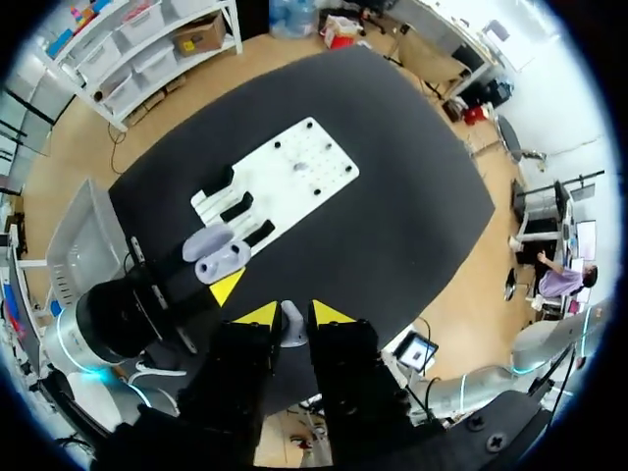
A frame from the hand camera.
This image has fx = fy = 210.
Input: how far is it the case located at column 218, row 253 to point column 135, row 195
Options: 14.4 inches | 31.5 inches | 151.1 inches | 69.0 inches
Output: 14.4 inches
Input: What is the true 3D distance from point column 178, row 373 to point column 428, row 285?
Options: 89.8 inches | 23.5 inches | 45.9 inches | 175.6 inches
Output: 23.5 inches
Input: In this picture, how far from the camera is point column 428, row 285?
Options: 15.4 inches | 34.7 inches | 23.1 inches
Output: 15.4 inches
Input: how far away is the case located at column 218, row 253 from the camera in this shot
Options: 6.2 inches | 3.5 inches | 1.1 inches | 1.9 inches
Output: 6.2 inches
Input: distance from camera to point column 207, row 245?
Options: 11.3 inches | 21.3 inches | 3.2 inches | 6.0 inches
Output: 6.0 inches
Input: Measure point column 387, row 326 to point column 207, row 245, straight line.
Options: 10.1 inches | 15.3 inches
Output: 15.3 inches
